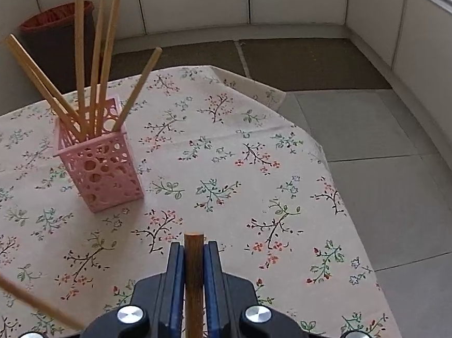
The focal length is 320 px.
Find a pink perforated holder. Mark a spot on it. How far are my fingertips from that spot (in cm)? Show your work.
Where the fingertips would meet: pixel (196, 262), depth: about 12.9 cm
Pink perforated holder: pixel (100, 166), depth: about 32.1 cm
Ahead = object depth - fingertip depth = 32.1 - 12.9 = 19.2 cm
Right of the fingertips: about -9.8 cm
Down from the fingertips: about -4.5 cm
Straight-line distance = sqrt(ahead^2 + right^2 + down^2) = sqrt(19.2^2 + (-9.8)^2 + (-4.5)^2) = 22.0 cm
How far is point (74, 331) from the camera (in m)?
0.263
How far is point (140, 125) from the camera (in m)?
0.461
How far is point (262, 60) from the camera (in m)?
1.084
